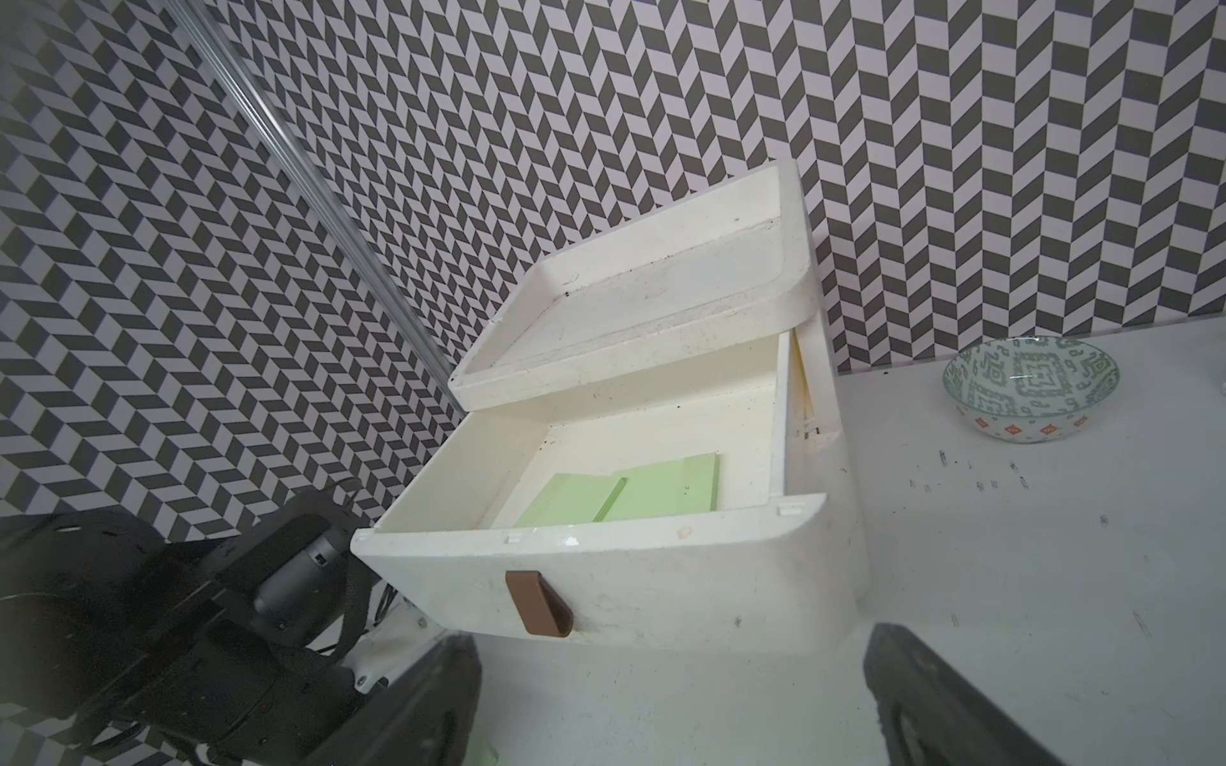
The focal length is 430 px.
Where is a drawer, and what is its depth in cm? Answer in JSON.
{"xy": [738, 578], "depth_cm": 15.9}
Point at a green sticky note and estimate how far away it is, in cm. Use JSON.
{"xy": [674, 488], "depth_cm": 26.5}
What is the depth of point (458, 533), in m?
0.216
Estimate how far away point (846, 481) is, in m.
0.276
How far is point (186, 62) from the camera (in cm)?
58.1
